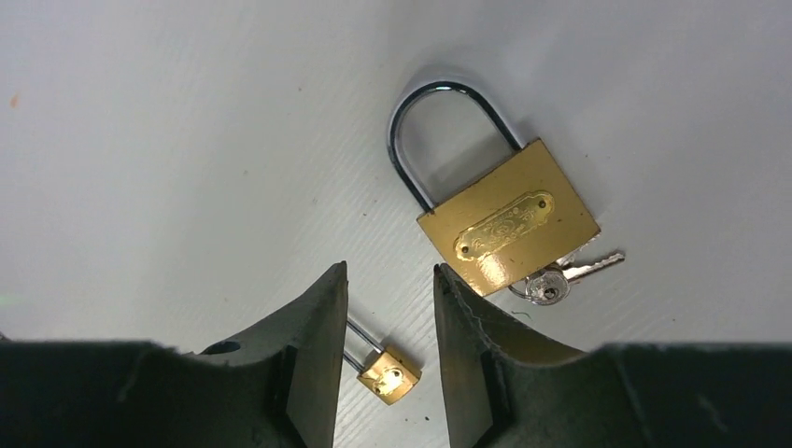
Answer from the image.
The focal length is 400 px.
Prompt: Are the gripper fingertips closer than 0.04 metres to the brass padlock at pixel column 513, row 224?
Response: nope

